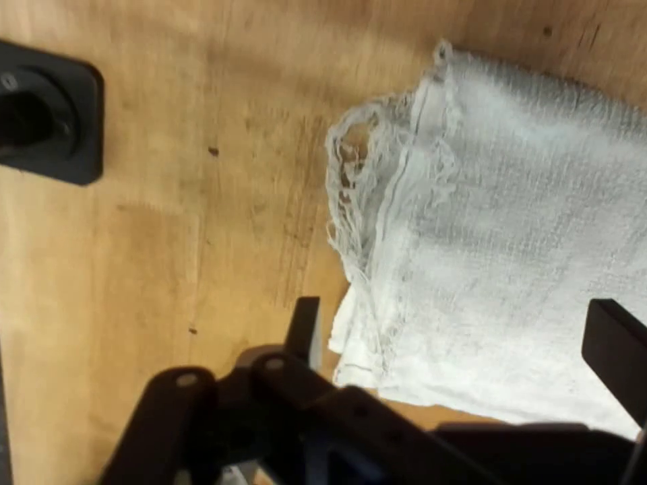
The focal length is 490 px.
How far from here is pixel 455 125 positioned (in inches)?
10.26

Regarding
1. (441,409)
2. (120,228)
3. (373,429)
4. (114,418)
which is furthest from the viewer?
(114,418)

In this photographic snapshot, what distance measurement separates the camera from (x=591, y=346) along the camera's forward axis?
15.0cm

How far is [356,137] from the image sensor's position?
0.285 metres

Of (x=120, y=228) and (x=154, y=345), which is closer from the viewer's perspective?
(x=120, y=228)

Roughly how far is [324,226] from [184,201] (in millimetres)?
91

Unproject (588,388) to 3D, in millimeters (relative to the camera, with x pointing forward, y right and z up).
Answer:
(317, 177, -98)

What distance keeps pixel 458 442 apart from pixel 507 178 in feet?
0.690

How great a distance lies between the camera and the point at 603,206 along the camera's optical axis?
26.2 centimetres

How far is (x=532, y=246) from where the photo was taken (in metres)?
0.284

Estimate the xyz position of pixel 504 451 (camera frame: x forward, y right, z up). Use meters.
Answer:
(0.087, 0.033, -0.038)

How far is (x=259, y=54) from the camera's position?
27.8 centimetres

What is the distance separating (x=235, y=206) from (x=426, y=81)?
0.141m

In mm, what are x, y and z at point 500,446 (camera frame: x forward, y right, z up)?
(88, 32, -38)

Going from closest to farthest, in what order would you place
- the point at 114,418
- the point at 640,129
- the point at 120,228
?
the point at 640,129, the point at 120,228, the point at 114,418

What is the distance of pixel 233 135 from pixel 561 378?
0.861 feet

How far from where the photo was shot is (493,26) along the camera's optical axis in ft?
0.819

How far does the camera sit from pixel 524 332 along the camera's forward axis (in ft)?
1.002

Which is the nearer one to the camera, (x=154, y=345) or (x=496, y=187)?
(x=496, y=187)

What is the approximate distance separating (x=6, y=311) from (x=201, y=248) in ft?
0.566

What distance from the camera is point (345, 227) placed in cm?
30.1

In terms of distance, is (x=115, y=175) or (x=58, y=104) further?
(x=115, y=175)

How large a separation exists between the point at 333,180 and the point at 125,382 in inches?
9.61
